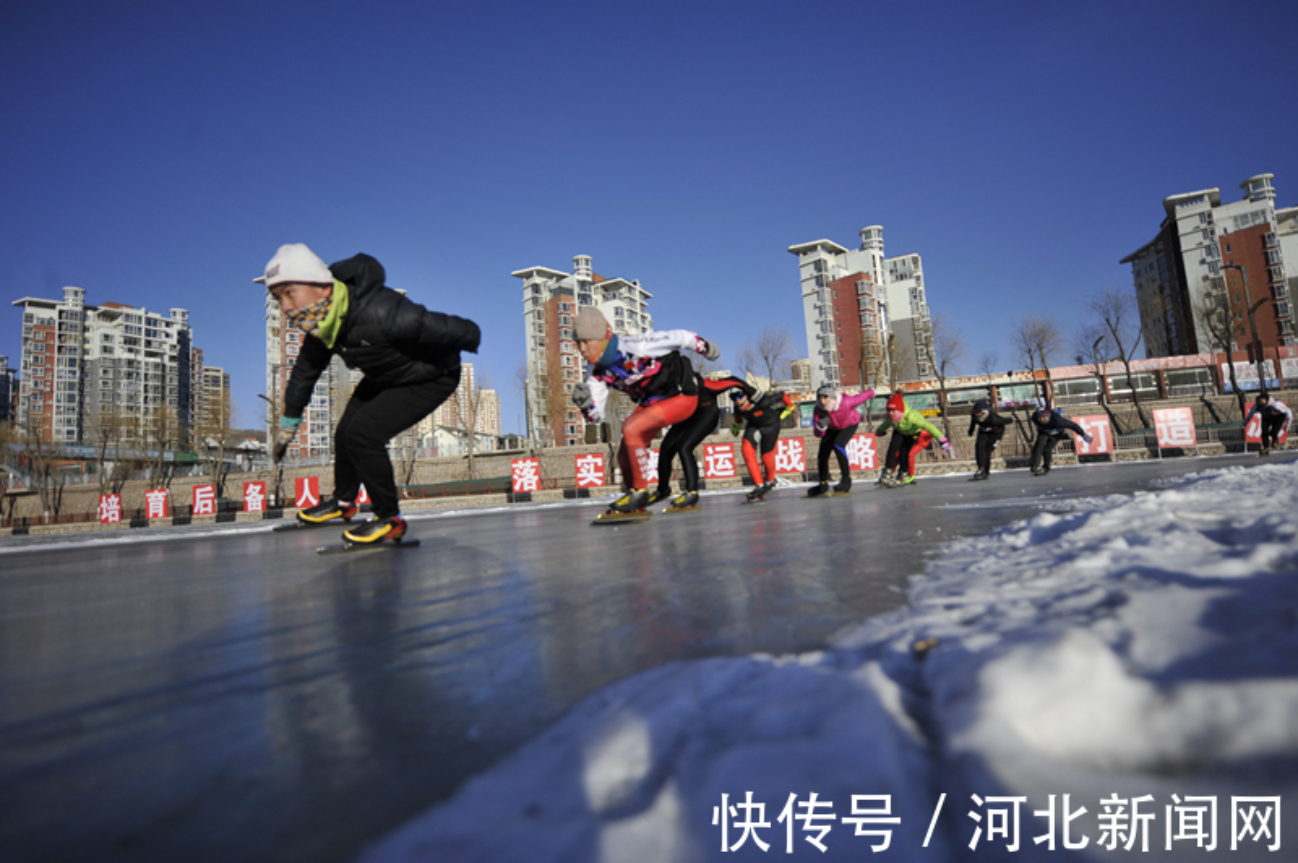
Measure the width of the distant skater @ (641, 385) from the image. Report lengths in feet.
Looks like 2.4 feet.
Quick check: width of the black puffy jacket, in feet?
1.9 feet wide.
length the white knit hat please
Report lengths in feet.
1.0 feet or so.
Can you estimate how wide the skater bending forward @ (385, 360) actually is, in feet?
Roughly 2.8 feet.
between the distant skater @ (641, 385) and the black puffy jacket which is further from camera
It would be the distant skater.
